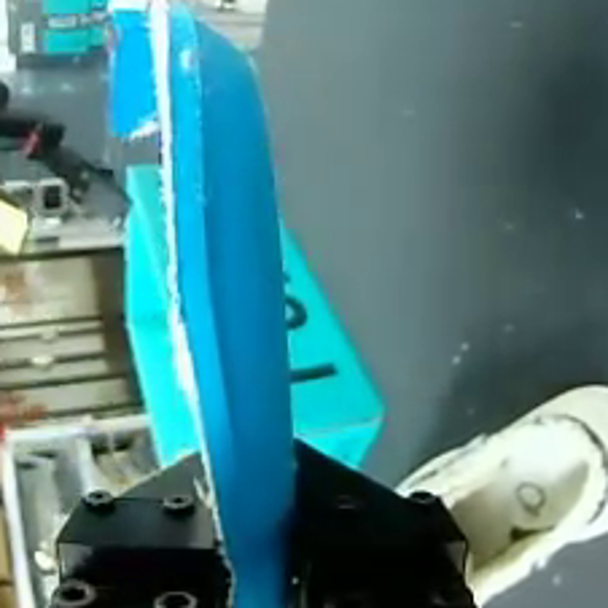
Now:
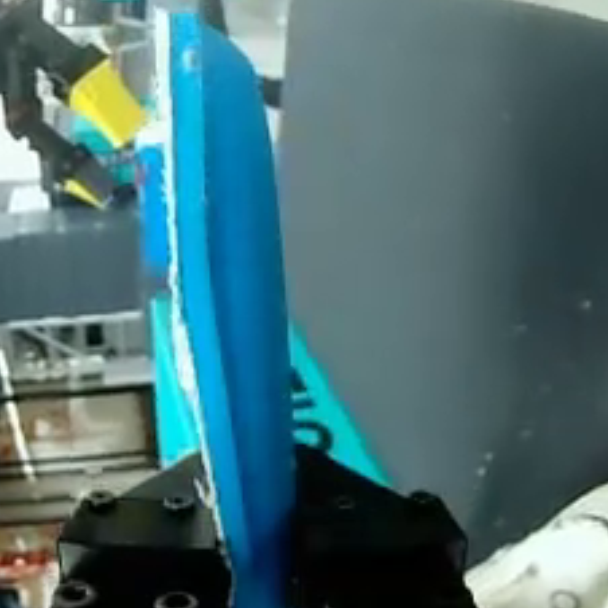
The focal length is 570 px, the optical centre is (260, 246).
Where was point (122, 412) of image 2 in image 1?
[76, 276]
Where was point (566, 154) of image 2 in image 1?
[573, 71]
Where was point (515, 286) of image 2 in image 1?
[507, 187]
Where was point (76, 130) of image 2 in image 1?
out of view
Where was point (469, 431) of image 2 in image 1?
[447, 320]
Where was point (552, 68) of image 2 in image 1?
out of view
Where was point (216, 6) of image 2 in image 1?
out of view
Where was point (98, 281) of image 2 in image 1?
hidden
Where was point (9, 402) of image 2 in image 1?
out of view
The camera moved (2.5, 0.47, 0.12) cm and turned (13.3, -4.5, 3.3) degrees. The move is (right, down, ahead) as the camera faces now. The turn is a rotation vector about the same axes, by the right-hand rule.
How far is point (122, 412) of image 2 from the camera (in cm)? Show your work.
In image 1: (76, 276)
Lens distortion: too large to triangulate
Depth: about 416.2 cm
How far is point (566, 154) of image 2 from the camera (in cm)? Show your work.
In image 1: (573, 71)
Lens distortion: too large to triangulate
Depth: about 25.4 cm
